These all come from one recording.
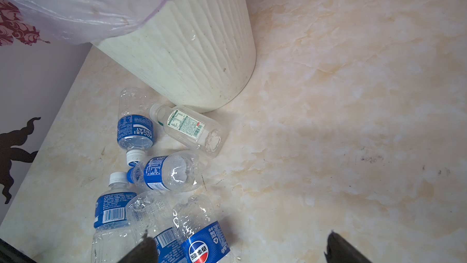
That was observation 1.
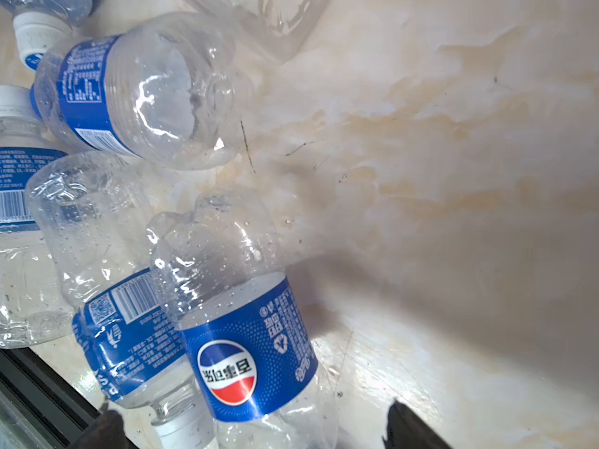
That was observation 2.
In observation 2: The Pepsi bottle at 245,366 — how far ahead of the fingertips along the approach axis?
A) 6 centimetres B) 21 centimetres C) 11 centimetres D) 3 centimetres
D
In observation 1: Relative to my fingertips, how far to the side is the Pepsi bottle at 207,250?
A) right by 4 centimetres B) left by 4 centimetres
B
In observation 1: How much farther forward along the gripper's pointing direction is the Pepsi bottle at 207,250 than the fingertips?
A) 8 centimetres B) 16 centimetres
A
